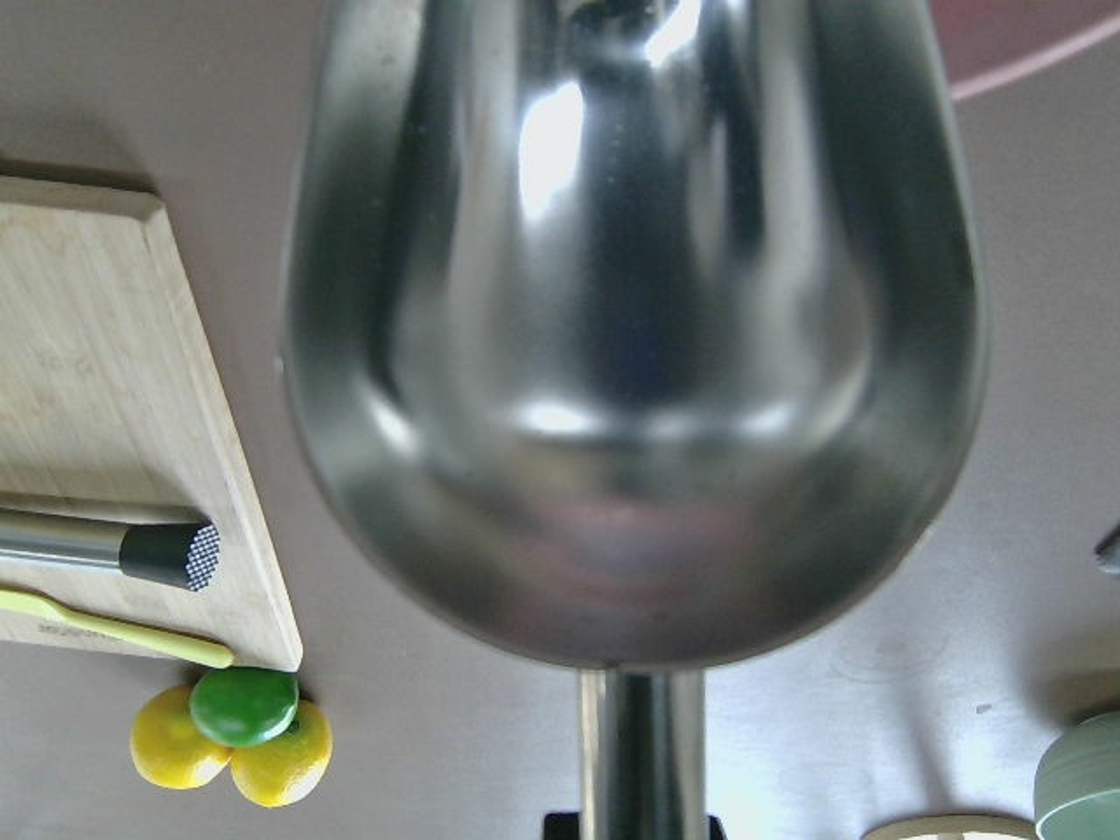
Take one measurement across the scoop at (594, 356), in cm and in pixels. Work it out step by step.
Physical span ≈ 12.6 cm
Endpoints: (286, 356), (984, 356)
Span in pixels = 984 - 286 = 698 px
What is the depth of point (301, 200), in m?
0.136
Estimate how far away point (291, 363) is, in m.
0.133
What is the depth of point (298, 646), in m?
0.496
